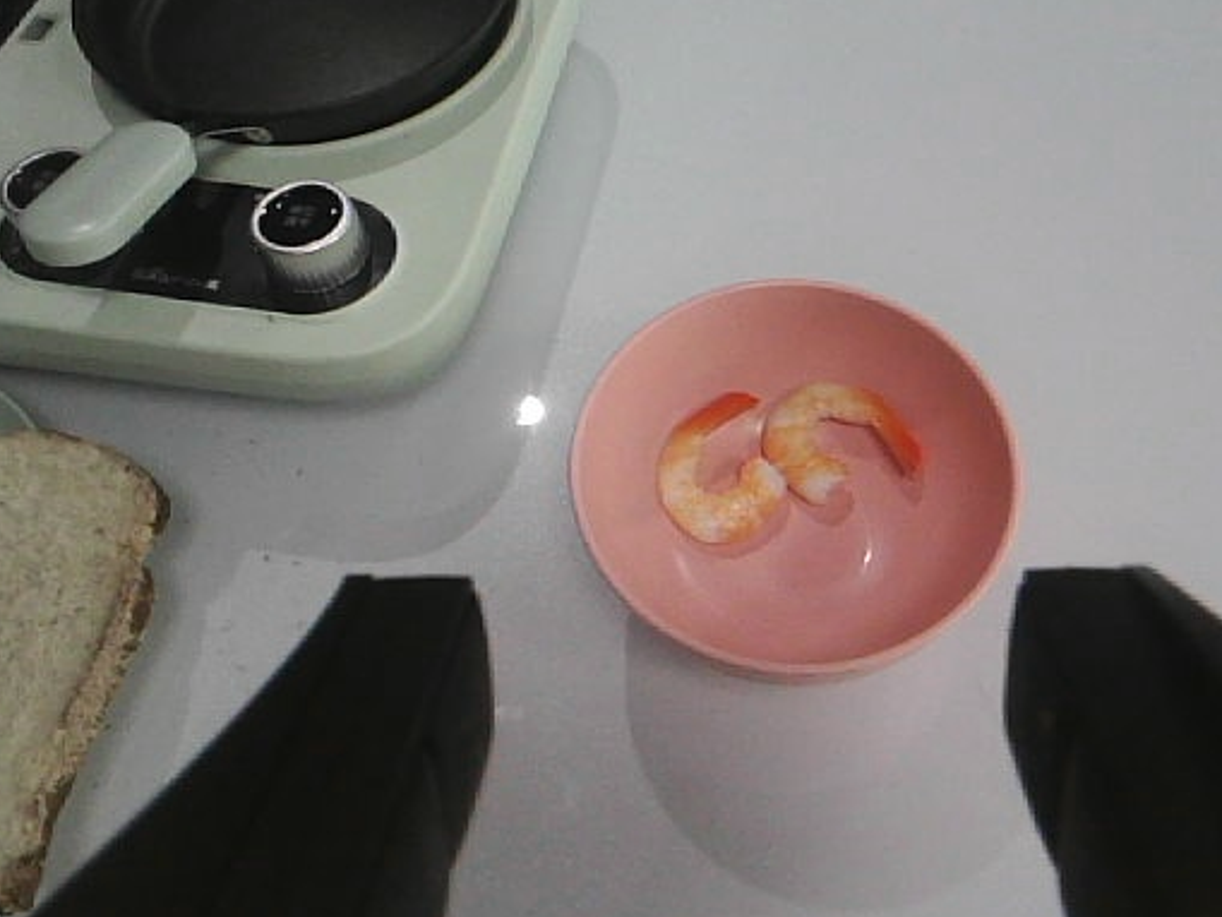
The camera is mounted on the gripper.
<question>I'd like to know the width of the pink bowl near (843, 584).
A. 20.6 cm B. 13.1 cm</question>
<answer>B</answer>
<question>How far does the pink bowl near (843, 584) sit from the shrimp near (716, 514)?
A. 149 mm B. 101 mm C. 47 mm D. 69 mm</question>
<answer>C</answer>
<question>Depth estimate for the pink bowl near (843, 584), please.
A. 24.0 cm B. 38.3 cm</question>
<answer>B</answer>
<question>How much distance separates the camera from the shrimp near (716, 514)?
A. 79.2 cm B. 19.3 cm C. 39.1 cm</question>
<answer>C</answer>
